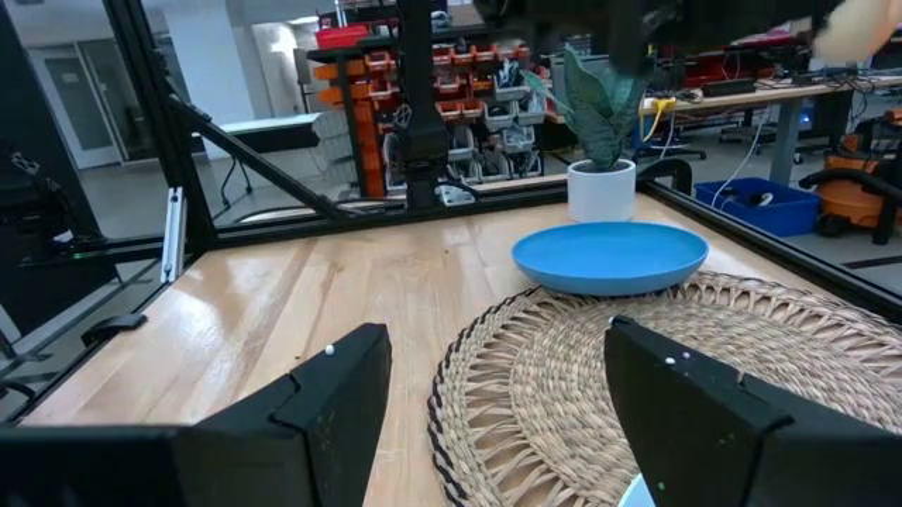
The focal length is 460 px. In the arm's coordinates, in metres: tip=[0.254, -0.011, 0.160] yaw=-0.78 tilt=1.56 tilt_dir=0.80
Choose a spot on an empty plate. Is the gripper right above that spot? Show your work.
Empty plate: at (610, 257)
Where the gripper would land: below the picture
Error right in the picture ~ 0.146 m
Error up in the picture ~ 0.382 m
Picture right, in the arm's axes = (cos(yaw), sin(yaw)) = (cos(-0.78), sin(-0.78)) = (0.711, -0.703)
Picture up, in the arm's axes = (-sin(yaw), cos(yaw)) = (0.703, 0.711)
Move = error right * picture right + error up * picture up = 0.146 * (0.711, -0.703) + 0.382 * (0.703, 0.711) = (0.372, 0.169) m
Goal = tip + move = (0.254, -0.011) + (0.372, 0.169) = (0.626, 0.158) m
Length of the move = sqrt(0.372**2 + 0.169**2) = 0.409 m
Lined up (within 0.02 m)? 0.409 >= 0.02, so no
